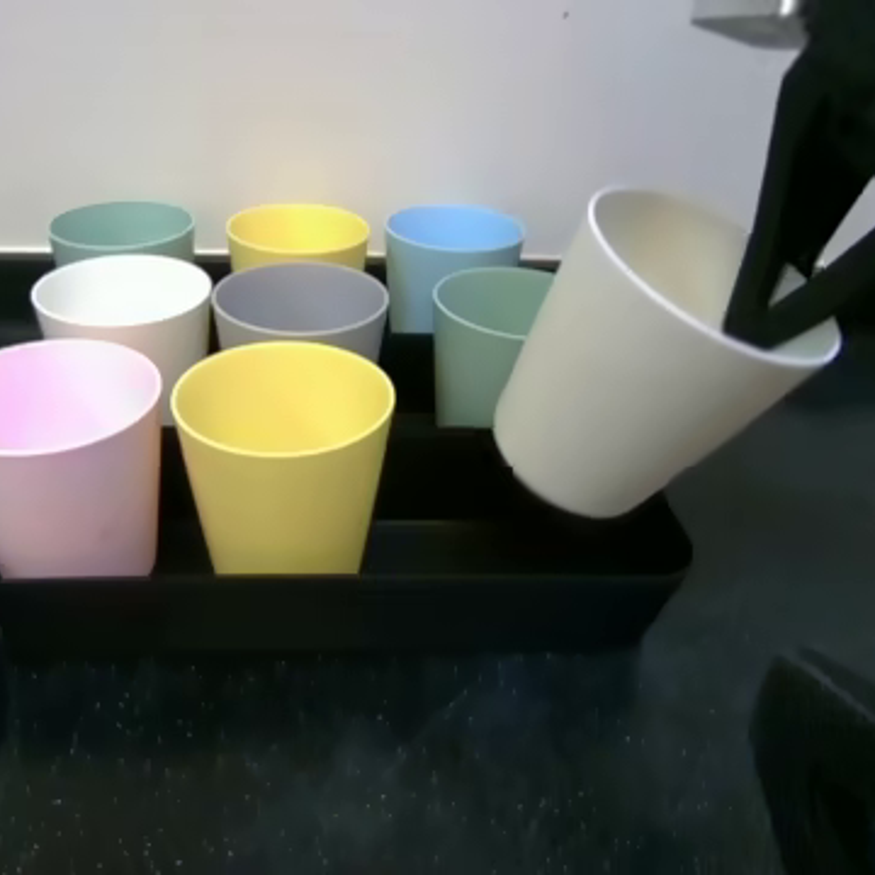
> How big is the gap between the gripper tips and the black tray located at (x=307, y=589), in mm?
162 millimetres
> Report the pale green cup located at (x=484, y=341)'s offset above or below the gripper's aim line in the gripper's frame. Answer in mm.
31 millimetres down
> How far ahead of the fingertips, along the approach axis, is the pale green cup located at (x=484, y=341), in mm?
229 millimetres
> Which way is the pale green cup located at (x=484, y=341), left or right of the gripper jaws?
Right
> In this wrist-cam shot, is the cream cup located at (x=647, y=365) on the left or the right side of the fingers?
Right
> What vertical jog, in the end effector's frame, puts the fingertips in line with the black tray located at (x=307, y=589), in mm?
84 millimetres down
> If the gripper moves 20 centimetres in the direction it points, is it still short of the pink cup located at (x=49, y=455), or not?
No
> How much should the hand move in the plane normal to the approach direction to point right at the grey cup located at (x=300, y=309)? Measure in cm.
3.6 centimetres left; 3.4 centimetres down
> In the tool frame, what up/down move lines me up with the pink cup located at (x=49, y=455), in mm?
31 millimetres down
